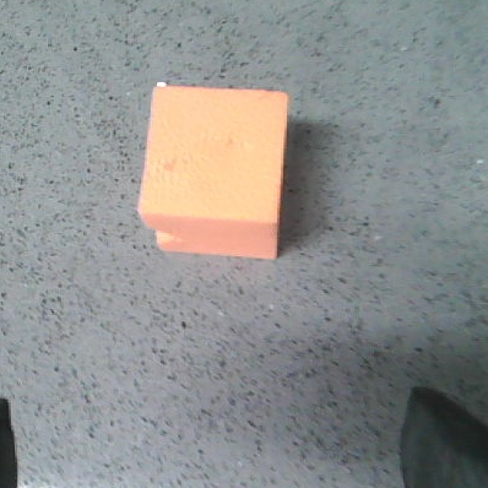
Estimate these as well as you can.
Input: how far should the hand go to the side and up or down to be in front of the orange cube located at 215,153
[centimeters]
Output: Move 0 centimeters left and 3 centimeters up to align with the orange cube located at 215,153.
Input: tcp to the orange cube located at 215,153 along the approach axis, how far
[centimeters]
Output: It's 16 centimeters.
